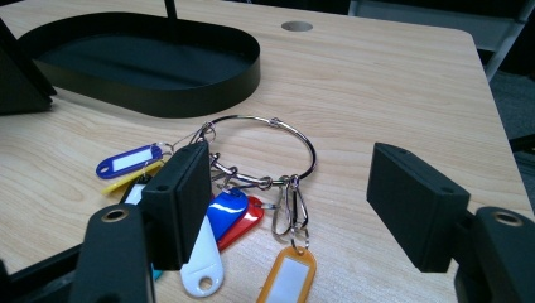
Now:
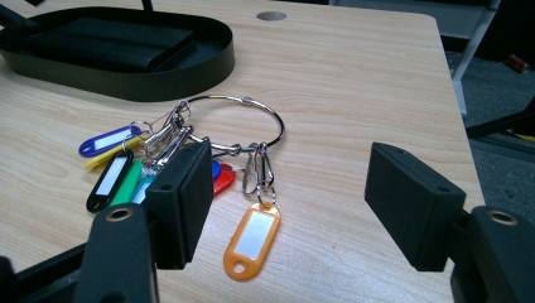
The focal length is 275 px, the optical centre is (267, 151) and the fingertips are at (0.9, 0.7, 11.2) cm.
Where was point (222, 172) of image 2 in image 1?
[250, 207]
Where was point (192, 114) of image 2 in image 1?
[216, 135]
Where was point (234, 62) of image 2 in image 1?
[259, 77]
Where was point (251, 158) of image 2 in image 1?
[282, 192]
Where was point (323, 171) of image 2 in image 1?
[361, 210]
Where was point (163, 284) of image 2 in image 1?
out of view
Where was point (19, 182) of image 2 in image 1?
[33, 204]
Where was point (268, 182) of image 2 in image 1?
[301, 222]
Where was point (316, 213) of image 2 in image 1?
[354, 263]
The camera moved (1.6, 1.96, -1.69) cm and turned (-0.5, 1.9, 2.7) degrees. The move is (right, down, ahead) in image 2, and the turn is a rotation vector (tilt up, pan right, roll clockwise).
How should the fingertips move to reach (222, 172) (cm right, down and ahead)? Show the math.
In image 1: (250, 207)
Lens distortion: small
Corrected for the turn = (250, 207) rotated by (0.5, -1.9, -2.7) degrees = (243, 206)
Parallax in y = 206 - 172 = 34 px
Pixels from centre = 206 - 151 = 55 px
Depth = (focal length × move down - pixels from centre × move ahead) / parallax = (275 × 1.96 - 55 × (-1.69)) / 34 = (539 - (-92.95)) / 34 = 631.95 / 34 = 18.6 cm
Right of the camera = (x - centre x) × depth / focal length = (222 - 267) × 18.6 / 275 = -3.0 cm
Down from the camera = (y - centre y) × depth / focal length = (172 - 151) × 18.6 / 275 = 1.4 cm
From the fingertips = (right, down, depth) - fingertips = (-3.0, 1.4, 18.6) - (0.9, 0.7, 11.2) = (-3.9, 0.7, 7.4) cm
Would closing now pinch that exact spot? no
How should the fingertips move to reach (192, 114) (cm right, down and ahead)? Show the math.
In image 1: (216, 135)
Lens distortion: small
Corrected for the turn = (216, 135) rotated by (0.5, -1.9, -2.7) degrees = (206, 135)
Parallax in y = 135 - 114 = 21 px
Pixels from centre = 135 - 151 = -16 px
Depth = (focal length × move down - pixels from centre × move ahead) / parallax = (275 × 1.96 - (-16) × (-1.69)) / 21 = (539 - 27.04) / 21 = 511.96 / 21 = 24.4 cm
Right of the camera = (x - centre x) × depth / focal length = (192 - 267) × 24.4 / 275 = -6.7 cm
Down from the camera = (y - centre y) × depth / focal length = (114 - 151) × 24.4 / 275 = -3.3 cm
From the fingertips = (right, down, depth) - fingertips = (-6.7, -3.3, 24.4) - (0.9, 0.7, 11.2) = (-7.6, -4.0, 13.2) cm
Would closing now pinch that exact spot? no
